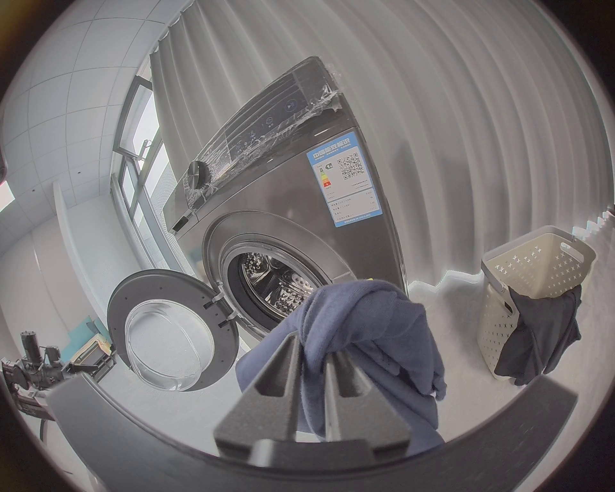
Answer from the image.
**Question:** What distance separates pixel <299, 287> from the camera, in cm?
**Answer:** 72 cm.

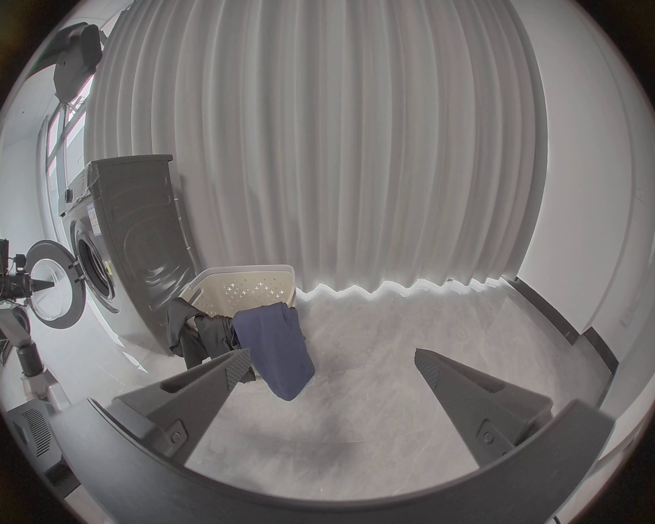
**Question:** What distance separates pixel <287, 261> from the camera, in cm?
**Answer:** 99 cm.

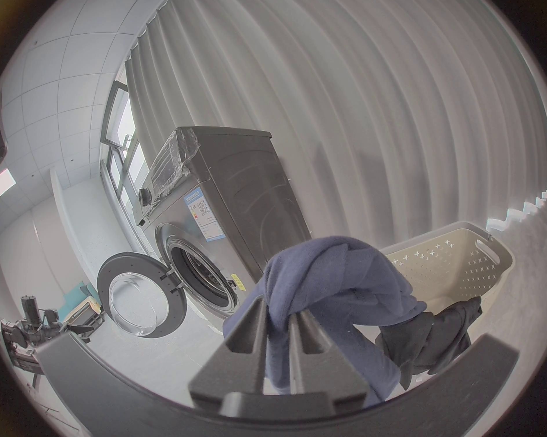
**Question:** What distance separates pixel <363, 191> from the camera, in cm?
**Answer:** 69 cm.

